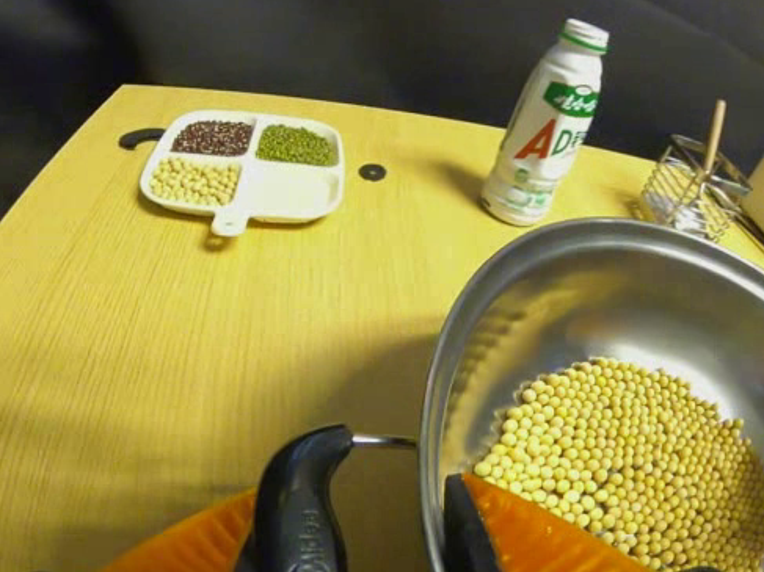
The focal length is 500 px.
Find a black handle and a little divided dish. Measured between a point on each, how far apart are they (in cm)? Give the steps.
Black handle: pixel (297, 541), depth ≈ 9.7 cm
Little divided dish: pixel (214, 173), depth ≈ 37.4 cm
Difference across the image ≈ 17.9 cm
Depth difference = 37.4 - 9.7 = 27.7 cm
Distance = sqrt(difference across the image^2 + depth difference^2) = sqrt(17.9^2 + 27.7^2) = 33.0 cm
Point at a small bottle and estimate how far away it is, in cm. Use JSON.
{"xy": [562, 91], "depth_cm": 34.6}
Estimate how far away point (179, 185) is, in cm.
35.5
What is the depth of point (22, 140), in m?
0.53
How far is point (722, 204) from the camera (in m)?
0.41
